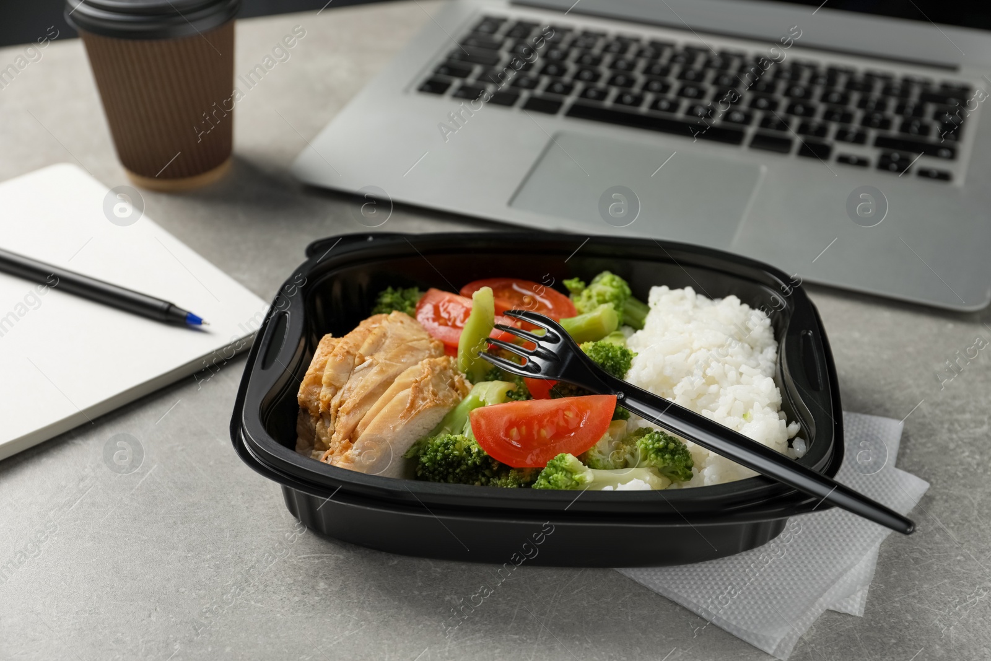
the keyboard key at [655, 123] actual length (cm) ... 9.0
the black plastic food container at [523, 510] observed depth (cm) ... 40.6
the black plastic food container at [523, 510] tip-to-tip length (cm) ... 20.9
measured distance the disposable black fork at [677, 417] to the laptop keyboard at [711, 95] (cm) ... 27.8
